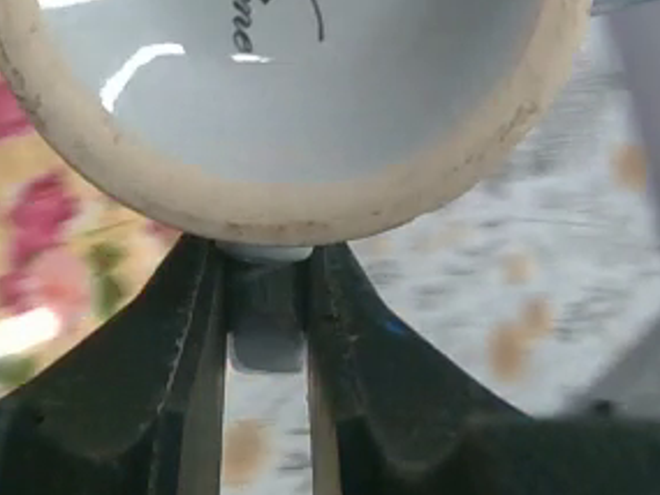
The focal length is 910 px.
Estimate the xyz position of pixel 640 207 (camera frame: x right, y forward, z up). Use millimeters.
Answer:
(248, 742, 34)

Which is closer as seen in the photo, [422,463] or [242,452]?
[422,463]

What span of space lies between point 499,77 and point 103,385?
0.05 m

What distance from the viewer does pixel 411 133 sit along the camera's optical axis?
0.10 metres

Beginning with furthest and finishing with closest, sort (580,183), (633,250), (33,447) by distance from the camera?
(633,250) > (580,183) > (33,447)

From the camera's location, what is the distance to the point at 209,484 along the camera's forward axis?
100 mm

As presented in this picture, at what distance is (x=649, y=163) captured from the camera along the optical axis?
793mm

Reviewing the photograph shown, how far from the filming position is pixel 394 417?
76mm

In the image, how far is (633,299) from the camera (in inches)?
28.58

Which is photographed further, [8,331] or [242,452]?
[242,452]

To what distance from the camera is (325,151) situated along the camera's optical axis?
0.329ft

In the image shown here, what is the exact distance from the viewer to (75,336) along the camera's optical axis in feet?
1.30

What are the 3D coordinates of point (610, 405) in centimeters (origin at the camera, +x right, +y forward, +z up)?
(20.3, 69.1, -11.3)

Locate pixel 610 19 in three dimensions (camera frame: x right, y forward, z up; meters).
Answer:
(0.235, 0.757, 0.191)

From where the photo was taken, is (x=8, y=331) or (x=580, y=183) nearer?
(x=8, y=331)

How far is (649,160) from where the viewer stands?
2.602 ft

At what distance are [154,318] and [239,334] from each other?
3.0 centimetres

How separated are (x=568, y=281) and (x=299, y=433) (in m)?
0.27

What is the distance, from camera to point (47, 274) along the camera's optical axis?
0.39 m

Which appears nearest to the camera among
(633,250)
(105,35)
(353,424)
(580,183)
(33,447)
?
(33,447)

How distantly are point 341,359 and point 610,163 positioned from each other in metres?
0.67
